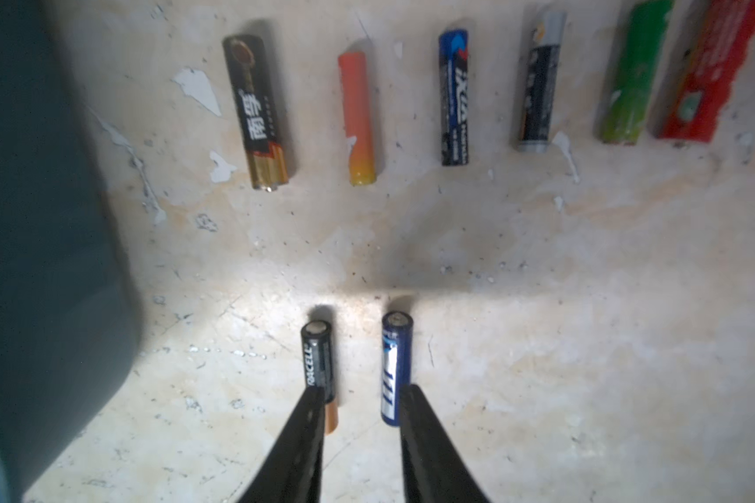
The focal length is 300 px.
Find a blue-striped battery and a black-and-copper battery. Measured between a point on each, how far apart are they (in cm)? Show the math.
Blue-striped battery: pixel (397, 323), depth ≈ 12.5 cm
Black-and-copper battery: pixel (245, 54), depth ≈ 9.9 cm
Gap in the image plane ≈ 10.7 cm
Depth gap = 12.5 - 9.9 = 2.6 cm
Total distance = √(gap in the image plane² + depth gap²) = √(10.7² + 2.6²) = 11.0 cm
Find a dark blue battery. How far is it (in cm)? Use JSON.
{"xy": [455, 38], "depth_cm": 9.8}
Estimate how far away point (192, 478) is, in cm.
16.4
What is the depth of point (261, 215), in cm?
12.6
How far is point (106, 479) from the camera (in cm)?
16.7
